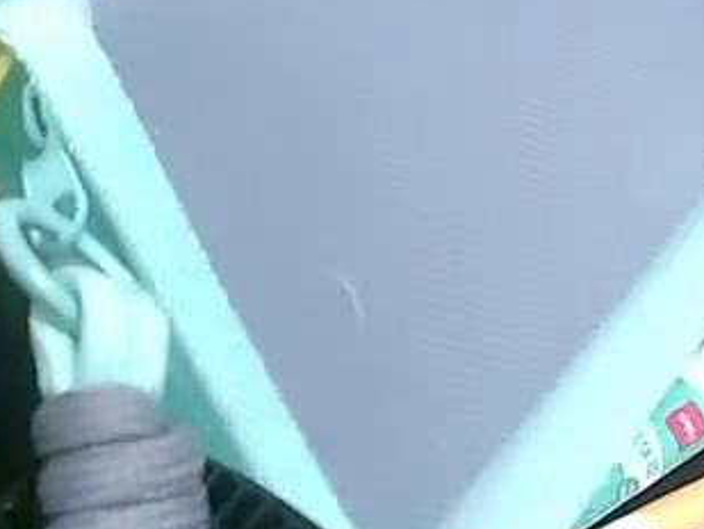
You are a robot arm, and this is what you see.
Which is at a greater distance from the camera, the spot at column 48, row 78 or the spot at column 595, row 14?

spot at column 595, row 14

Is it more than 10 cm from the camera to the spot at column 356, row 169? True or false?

true

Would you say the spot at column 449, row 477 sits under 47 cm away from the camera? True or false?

true

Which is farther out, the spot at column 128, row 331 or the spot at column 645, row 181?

spot at column 645, row 181

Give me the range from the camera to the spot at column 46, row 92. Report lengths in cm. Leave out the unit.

13.4

